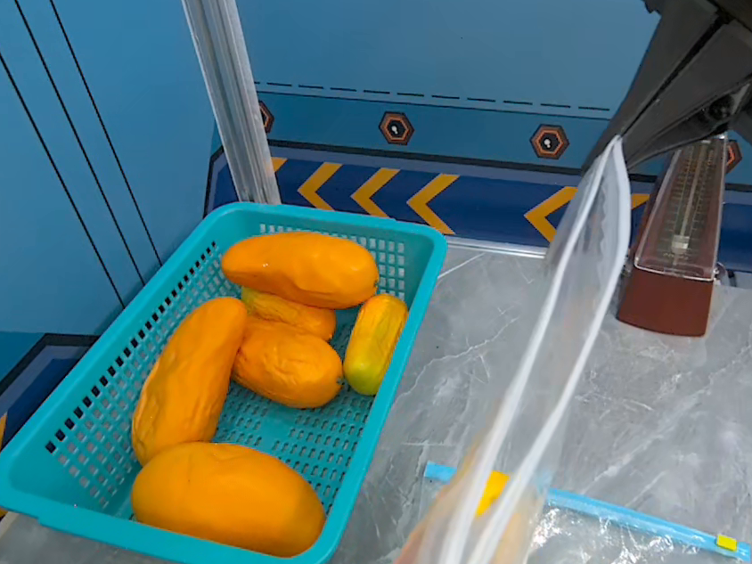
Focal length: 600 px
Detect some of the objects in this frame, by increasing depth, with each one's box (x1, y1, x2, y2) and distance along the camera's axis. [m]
- orange papaya: [131, 443, 326, 558], 0.454 m
- orange papaya: [132, 298, 249, 464], 0.510 m
- orange papaya: [233, 319, 343, 409], 0.546 m
- orange papaya: [222, 232, 380, 310], 0.579 m
- orange papaya: [241, 288, 337, 340], 0.611 m

